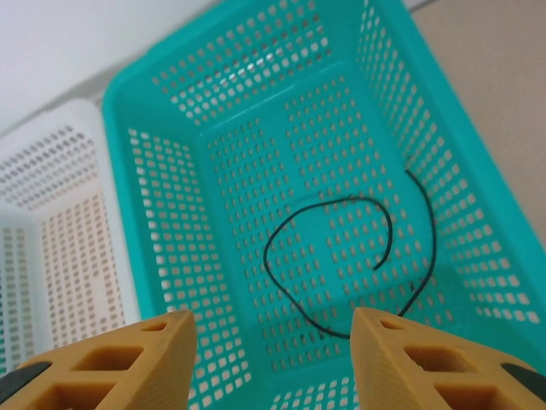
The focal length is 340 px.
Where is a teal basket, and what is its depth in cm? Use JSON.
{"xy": [271, 108], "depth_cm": 36.6}
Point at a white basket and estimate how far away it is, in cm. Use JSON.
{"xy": [61, 296], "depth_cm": 41.9}
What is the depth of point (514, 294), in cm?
19.9
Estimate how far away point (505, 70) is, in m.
0.299
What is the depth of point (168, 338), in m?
0.075
